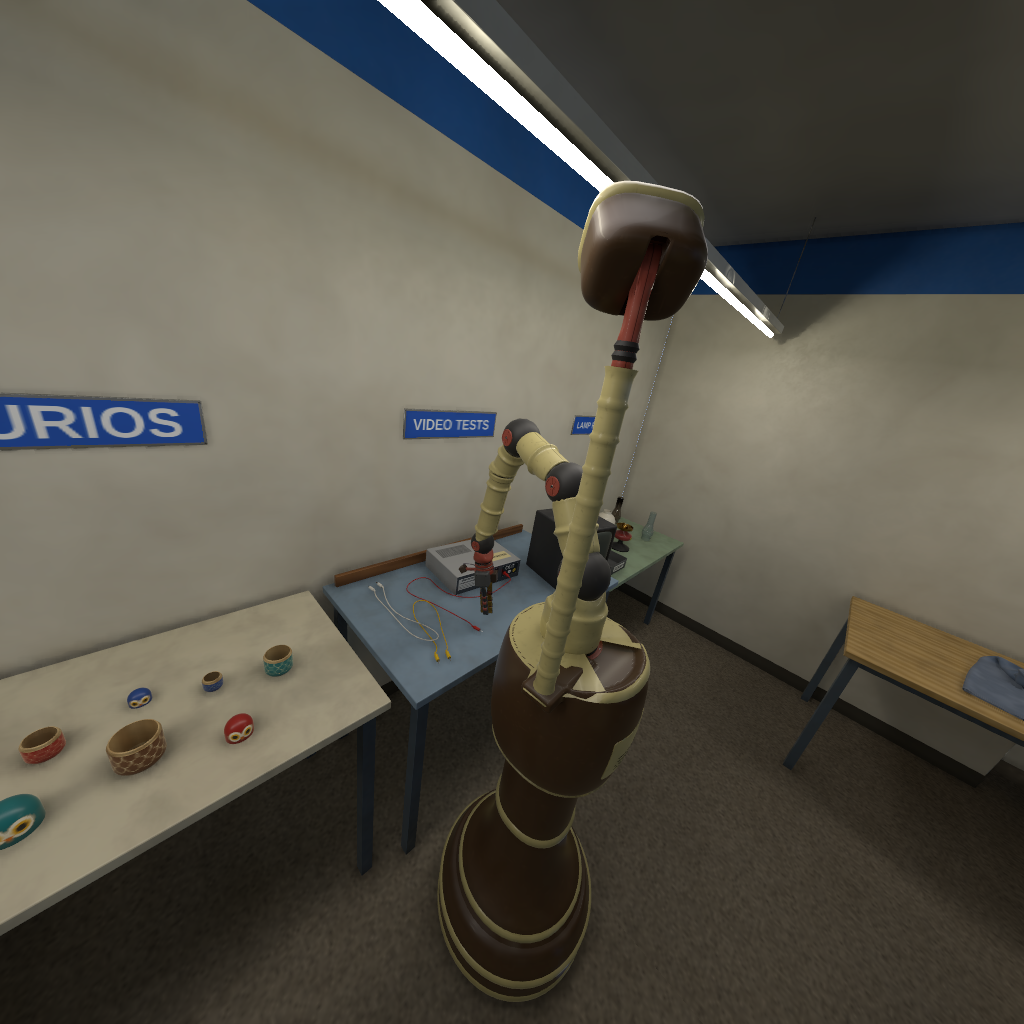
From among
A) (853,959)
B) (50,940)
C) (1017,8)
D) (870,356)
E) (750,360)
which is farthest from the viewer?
(750,360)

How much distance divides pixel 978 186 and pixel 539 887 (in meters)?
3.094

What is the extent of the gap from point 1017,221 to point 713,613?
2561 mm

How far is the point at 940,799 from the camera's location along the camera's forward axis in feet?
6.467

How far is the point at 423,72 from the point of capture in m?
1.120

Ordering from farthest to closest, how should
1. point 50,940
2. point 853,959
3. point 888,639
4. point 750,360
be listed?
point 750,360 > point 888,639 > point 853,959 > point 50,940

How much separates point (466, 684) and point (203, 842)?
1218mm

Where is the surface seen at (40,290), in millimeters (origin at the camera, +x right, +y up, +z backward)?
(-1008, 474, -784)

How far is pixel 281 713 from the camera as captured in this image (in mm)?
968

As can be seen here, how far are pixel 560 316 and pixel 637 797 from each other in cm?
240.6

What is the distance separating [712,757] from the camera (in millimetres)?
1992

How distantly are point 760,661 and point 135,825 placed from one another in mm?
3304

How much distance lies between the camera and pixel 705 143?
4.948 feet

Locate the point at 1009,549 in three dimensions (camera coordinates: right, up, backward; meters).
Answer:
(2.514, -0.190, -1.852)

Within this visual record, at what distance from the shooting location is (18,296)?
768 millimetres

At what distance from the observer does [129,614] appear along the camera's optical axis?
109.2cm

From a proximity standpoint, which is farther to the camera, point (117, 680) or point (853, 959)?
point (853, 959)

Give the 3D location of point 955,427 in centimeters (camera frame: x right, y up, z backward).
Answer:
(230.9, 44.0, -190.8)

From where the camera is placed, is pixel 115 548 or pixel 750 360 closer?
pixel 115 548

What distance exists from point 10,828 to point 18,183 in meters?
1.217

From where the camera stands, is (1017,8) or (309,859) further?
(309,859)

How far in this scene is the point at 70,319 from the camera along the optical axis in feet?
2.706

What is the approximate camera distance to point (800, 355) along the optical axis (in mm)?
2286
